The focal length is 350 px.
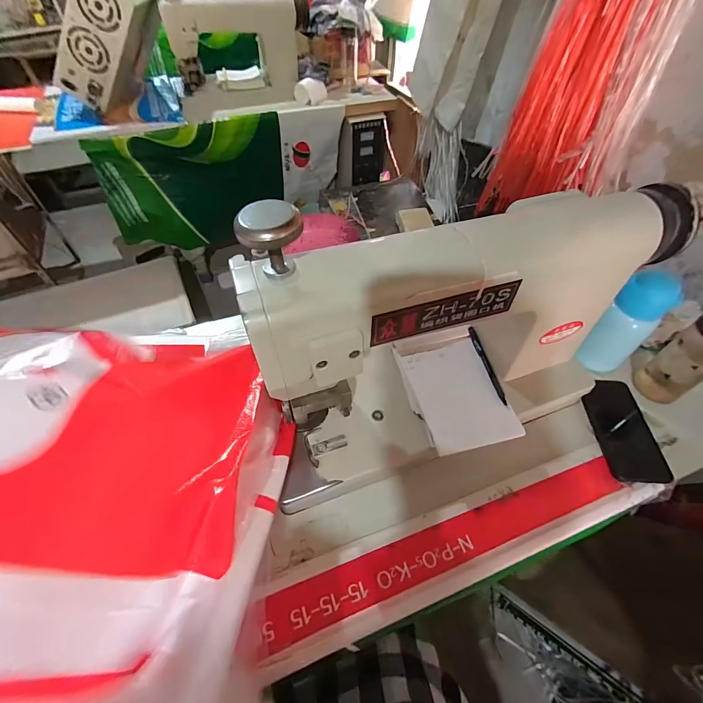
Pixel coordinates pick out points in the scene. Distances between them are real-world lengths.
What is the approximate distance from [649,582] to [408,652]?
613 mm

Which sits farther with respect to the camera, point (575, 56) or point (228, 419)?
point (575, 56)

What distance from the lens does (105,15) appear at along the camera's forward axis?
1.021m

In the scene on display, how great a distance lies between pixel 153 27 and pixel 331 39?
2.080ft

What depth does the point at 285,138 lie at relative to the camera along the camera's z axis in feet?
4.523

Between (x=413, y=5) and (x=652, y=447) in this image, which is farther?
(x=413, y=5)

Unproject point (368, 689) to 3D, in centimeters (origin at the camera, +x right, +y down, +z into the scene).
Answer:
(2.1, 41.6, 42.6)

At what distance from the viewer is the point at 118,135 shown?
118.2 centimetres

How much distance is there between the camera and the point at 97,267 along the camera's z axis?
1.766 meters

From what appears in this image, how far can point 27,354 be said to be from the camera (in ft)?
1.680

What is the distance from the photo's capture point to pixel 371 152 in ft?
4.941

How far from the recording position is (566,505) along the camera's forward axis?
46.5 cm

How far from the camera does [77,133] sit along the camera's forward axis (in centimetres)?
114.4

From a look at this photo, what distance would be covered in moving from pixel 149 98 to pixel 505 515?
66.18 inches

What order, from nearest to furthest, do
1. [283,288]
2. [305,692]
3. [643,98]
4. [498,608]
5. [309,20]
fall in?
[283,288], [305,692], [643,98], [498,608], [309,20]

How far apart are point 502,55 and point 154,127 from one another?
1105mm

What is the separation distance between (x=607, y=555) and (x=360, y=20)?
185.9 centimetres

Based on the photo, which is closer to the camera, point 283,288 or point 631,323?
point 283,288

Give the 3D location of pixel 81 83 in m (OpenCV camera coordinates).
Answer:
(-0.837, -0.831, 1.118)

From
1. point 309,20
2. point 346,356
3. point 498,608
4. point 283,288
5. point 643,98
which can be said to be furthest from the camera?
point 309,20

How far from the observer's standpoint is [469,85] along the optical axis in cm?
114.1

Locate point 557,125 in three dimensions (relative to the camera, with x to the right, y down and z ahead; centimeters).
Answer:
(45.6, -49.9, 78.3)

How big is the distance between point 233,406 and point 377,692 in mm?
390
